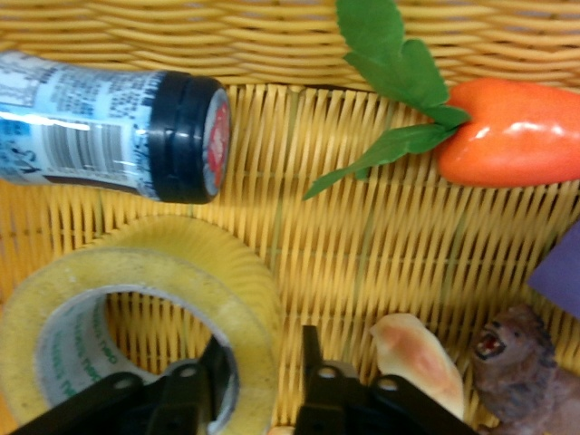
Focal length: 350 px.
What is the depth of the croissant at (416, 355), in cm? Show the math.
Real span ≈ 4.8 cm
Edges: (371, 329), (462, 382)
Apparent span = √((462 - 371)² + (382 - 329)²) = 105 px
Distance = focal length · real span / apparent span = 350 · 4.8 / 105 = 16.0 cm
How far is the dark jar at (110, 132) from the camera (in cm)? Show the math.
Real span ≈ 4.1 cm
Edges: (104, 187), (118, 71)
Apparent span = √((118 - 104)² + (187 - 71)²) = 117 px
Distance = focal length · real span / apparent span = 350 · 4.1 / 117 = 12.3 cm
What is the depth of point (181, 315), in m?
0.18
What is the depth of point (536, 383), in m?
0.16
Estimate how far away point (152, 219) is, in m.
0.17
